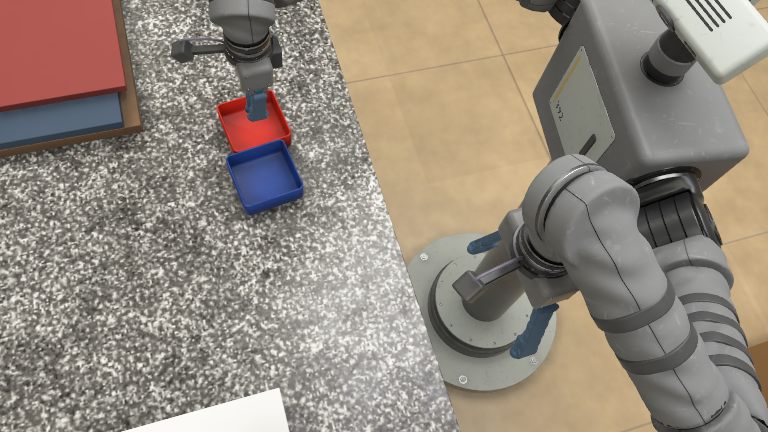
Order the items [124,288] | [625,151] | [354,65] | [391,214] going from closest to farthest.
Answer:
1. [625,151]
2. [124,288]
3. [391,214]
4. [354,65]

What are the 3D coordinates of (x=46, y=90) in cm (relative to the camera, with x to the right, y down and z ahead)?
(-65.5, -24.4, 123.0)

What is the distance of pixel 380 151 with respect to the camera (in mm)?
2366

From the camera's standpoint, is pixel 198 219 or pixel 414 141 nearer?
pixel 198 219

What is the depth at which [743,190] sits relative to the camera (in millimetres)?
2466

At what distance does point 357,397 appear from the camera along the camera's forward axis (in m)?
1.112

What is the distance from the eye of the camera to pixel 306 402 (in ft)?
3.607

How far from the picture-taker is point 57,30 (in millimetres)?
1292

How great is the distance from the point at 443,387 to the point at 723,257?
1.693ft

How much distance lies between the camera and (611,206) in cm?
52.8

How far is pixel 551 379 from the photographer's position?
2070 mm

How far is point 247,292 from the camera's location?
1171 millimetres

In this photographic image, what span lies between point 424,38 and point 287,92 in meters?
1.387

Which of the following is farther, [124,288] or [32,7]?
[32,7]

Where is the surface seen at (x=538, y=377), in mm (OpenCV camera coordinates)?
(504, 527, 2068)

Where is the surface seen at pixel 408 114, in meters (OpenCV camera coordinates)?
(0.095, -0.392, 2.450)

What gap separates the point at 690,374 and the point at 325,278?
742 millimetres

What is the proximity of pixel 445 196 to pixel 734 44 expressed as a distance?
1.573m

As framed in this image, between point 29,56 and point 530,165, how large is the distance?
5.619ft

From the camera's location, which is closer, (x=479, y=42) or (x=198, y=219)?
(x=198, y=219)

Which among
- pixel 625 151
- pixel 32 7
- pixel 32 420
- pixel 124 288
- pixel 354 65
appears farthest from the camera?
pixel 354 65

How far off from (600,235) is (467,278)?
13.6cm

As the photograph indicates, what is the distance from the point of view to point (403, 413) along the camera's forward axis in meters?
1.109
